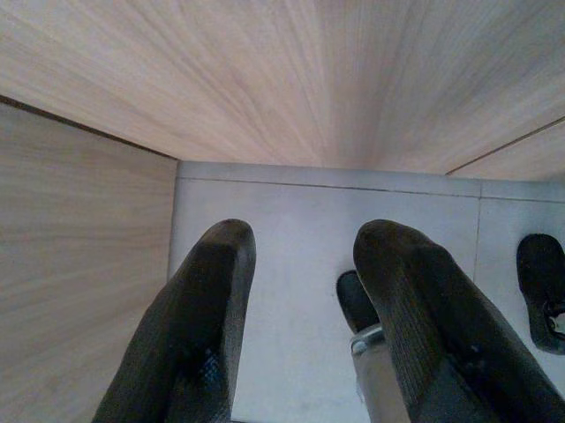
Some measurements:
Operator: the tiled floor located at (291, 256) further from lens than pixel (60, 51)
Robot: yes
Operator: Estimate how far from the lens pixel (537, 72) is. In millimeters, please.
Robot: It's roughly 180 millimeters from the lens.
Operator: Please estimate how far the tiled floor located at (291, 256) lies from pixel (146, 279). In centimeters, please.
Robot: 27.0 centimeters
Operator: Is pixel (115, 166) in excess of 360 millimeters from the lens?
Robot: yes
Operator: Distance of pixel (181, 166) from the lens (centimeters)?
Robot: I'd say 72.5 centimeters.
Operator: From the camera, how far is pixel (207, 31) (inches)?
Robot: Close to 6.7 inches.
